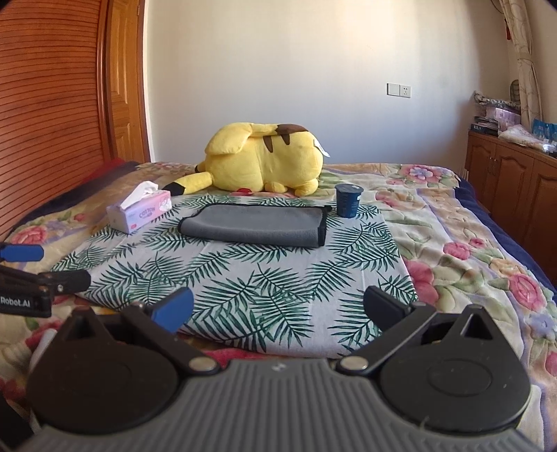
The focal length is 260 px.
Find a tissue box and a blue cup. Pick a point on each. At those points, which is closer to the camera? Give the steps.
Tissue box: at (128, 220), depth ≈ 49.6 cm
Blue cup: at (348, 193), depth ≈ 55.3 cm
Comparison: 49.6 < 55.3
Closer to the camera: tissue box
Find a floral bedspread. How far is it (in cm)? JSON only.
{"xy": [457, 266], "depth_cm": 41.4}
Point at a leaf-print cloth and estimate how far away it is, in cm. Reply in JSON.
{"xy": [279, 300], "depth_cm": 33.6}
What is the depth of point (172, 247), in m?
0.46
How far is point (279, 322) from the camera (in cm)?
29.6
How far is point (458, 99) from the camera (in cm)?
131.0
